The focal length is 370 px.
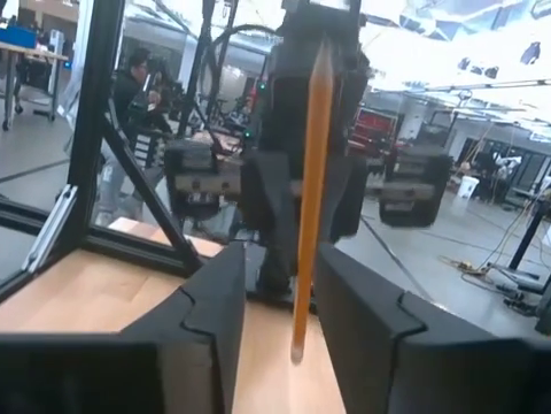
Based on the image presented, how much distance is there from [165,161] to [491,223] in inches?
190.84

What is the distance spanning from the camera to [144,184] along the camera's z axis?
589 mm

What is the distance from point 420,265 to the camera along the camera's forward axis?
148.03 inches

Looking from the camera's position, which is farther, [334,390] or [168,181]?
[334,390]

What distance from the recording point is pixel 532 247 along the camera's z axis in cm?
395.0

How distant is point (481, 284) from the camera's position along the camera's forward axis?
146.30 inches

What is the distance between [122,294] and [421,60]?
16.117 feet

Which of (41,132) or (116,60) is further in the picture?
(41,132)

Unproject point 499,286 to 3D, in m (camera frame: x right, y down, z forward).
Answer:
(2.126, 0.759, 3.723)

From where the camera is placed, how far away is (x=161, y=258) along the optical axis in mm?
632

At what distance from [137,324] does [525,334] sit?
3.57 metres

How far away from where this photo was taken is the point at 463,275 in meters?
3.85

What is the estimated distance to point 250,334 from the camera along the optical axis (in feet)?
1.76

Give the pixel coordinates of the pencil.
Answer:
(312, 173)

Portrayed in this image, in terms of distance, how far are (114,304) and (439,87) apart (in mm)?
4962

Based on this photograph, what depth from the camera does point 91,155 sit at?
22.51 inches

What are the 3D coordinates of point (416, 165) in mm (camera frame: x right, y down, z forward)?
(89, -27, 246)

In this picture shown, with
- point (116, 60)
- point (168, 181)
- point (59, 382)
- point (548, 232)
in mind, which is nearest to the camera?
point (59, 382)
